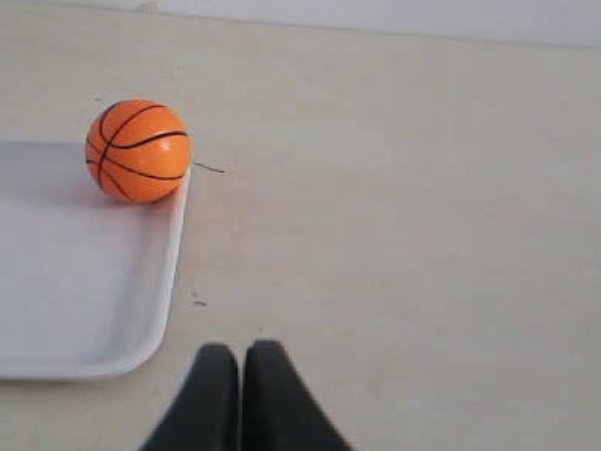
(1) How far is point (205, 16) from me, looking through this camera (cm)? Use a full sentence.
Solution: The distance from the camera to point (205, 16) is 67.0 cm.
(2) I want to know how far point (430, 128) is from the camera. Measure in cm. Use a full sentence.
Solution: The estimated depth of point (430, 128) from the camera is 53.2 cm.
(3) which one is more distant point (505, 76) or point (415, 392)
Use a full sentence.
Solution: Given point (505, 76) and point (415, 392), the farther one from the lens is point (505, 76).
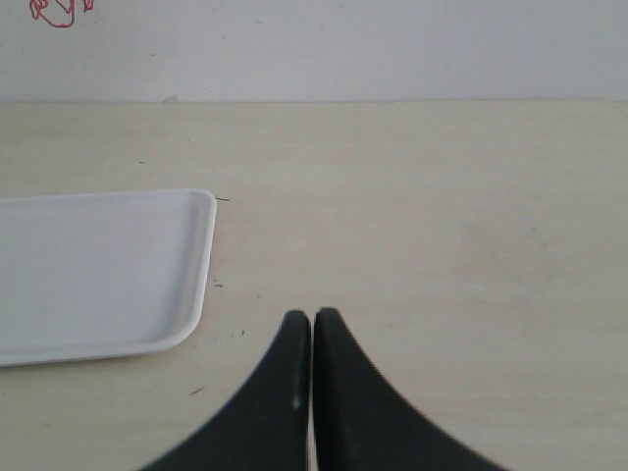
(4) How far is point (614, 95) from me, looking through this camera (cm)? Use a full sentence.
Solution: The distance from the camera to point (614, 95) is 63.8 cm.
(5) I want to know how far point (31, 89) is from the camera. Measure in cm. Use a full sentence.
Solution: The estimated depth of point (31, 89) from the camera is 66.9 cm.
(6) which one is more distant point (282, 22) or point (541, 260)
Use a full sentence.
Solution: Given point (282, 22) and point (541, 260), the farther one from the lens is point (282, 22).
